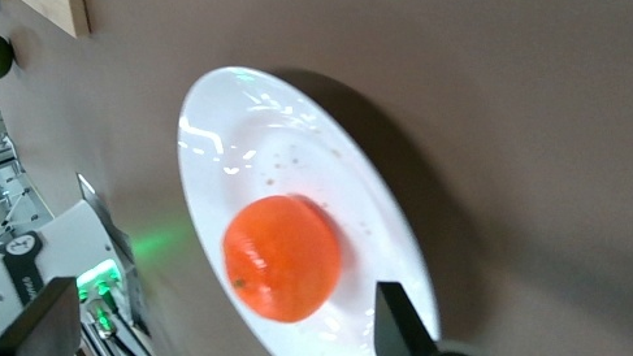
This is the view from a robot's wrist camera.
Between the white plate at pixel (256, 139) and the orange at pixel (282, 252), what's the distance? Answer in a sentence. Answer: The distance is about 79 mm.
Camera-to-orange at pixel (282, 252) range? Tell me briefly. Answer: Maybe 277 mm.
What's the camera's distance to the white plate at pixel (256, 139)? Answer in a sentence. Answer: I'd estimate 327 mm.
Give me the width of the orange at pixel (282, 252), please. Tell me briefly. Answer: The orange at pixel (282, 252): about 69 mm.
